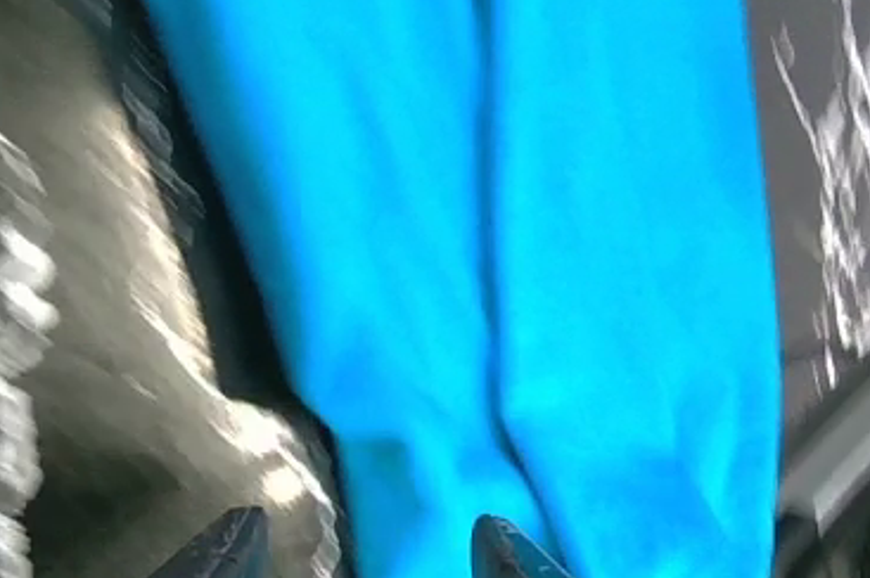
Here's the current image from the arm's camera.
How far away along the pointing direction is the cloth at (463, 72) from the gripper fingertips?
Measured along the approach axis, the fingertips are short of the cloth at (463, 72) by 9.4 centimetres.

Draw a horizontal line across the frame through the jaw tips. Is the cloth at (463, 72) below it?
No.

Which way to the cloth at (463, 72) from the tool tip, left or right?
Measured against the claw, the cloth at (463, 72) lies right.

